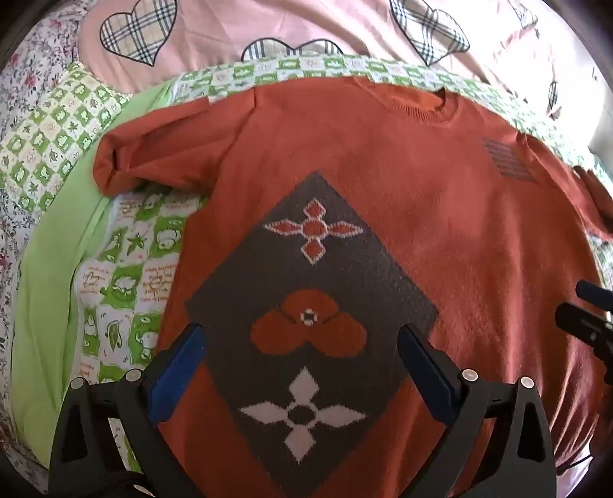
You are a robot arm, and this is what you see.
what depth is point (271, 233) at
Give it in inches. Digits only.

7.2

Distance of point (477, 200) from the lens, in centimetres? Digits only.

19.9

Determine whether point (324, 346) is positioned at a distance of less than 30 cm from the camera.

yes

